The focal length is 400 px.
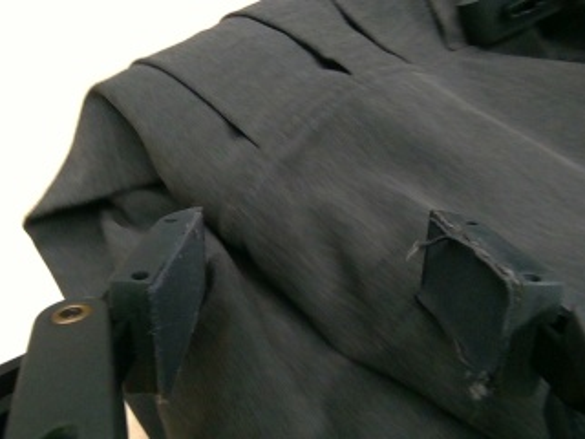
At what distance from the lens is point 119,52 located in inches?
8.40

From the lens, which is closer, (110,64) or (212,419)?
(212,419)

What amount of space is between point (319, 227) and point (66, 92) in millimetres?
145

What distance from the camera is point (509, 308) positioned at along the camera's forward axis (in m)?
0.07

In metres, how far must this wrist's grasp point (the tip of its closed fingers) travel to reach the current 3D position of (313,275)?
0.02

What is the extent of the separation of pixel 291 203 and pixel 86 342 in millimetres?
98

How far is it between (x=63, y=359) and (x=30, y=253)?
0.11 meters

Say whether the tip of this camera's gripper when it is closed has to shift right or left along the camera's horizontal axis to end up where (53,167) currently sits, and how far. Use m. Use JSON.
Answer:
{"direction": "left", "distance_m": 0.109}

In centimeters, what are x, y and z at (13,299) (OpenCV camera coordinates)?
(-9.7, 2.8, 13.5)

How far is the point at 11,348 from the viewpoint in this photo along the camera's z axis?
126 millimetres

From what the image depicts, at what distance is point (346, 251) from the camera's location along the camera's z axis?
136 millimetres

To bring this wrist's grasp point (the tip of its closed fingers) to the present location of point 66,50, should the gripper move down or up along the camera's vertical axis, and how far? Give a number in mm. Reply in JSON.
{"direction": "up", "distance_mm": 98}

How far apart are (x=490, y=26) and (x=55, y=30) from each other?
24.1cm

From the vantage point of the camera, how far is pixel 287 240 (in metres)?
0.14

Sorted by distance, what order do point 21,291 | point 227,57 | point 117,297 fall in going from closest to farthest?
point 117,297 → point 21,291 → point 227,57

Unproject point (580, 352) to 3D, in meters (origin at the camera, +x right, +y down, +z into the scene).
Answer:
(0.044, 0.020, 0.061)

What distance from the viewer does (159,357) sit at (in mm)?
73

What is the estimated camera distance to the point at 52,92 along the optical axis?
7.50 inches

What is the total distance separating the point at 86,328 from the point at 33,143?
14.7cm

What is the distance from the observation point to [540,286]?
6.9 cm

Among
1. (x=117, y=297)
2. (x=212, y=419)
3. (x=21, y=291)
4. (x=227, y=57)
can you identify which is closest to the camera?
(x=117, y=297)

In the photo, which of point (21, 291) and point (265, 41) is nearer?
point (21, 291)

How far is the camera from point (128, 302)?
6.9 cm

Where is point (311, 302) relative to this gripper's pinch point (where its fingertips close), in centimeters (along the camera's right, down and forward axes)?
(-0.1, 1.8, 1.0)

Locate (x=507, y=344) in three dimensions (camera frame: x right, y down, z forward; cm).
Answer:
(3.9, 2.3, 7.3)

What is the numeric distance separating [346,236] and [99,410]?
103 millimetres
